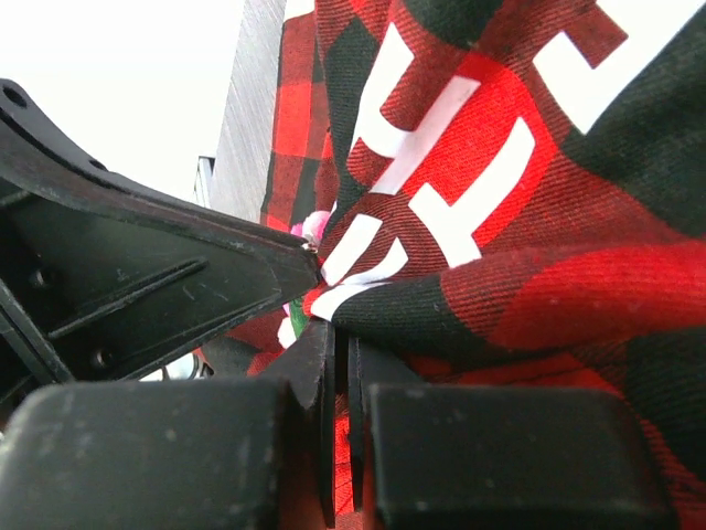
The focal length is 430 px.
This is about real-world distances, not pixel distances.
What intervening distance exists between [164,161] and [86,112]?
91 mm

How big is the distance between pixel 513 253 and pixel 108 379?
0.424 ft

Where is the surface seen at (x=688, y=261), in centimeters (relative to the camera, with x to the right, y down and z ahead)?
(5.1, -0.1, 6.5)

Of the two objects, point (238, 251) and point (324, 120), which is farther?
point (324, 120)

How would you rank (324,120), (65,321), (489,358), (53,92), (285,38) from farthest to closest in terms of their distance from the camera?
(53,92)
(285,38)
(324,120)
(65,321)
(489,358)

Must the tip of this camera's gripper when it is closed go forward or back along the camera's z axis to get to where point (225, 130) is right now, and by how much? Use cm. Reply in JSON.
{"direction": "forward", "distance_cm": 24.7}

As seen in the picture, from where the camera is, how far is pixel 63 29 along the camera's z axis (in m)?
0.367

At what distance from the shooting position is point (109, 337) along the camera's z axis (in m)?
0.141

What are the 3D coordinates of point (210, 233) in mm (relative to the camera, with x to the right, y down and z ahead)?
(-46, -10, 136)

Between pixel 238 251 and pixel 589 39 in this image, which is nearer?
pixel 589 39

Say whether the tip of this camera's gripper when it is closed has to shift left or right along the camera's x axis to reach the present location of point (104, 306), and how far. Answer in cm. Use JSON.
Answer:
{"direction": "left", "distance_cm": 7.6}

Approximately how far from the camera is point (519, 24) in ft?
0.274

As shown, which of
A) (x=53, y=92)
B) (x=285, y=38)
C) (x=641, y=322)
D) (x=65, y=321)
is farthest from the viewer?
(x=53, y=92)

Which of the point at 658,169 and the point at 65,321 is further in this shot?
the point at 65,321

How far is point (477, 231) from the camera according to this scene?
98mm

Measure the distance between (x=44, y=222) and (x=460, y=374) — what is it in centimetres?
12.6

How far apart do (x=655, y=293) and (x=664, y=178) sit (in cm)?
1.9

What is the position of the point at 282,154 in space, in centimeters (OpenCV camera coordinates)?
(-3.8, -5.8, 22.7)

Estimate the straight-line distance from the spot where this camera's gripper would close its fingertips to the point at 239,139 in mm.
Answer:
250

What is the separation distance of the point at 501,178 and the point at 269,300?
0.278 feet

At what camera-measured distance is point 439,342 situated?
91 mm

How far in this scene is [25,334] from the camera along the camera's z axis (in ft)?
0.407

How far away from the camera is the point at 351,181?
11.6cm

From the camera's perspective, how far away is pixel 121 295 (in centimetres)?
13.6

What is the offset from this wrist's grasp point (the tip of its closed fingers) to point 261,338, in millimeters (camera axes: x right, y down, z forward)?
(-39, 15, 45)

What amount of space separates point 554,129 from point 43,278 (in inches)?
5.64

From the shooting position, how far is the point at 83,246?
13.1 cm
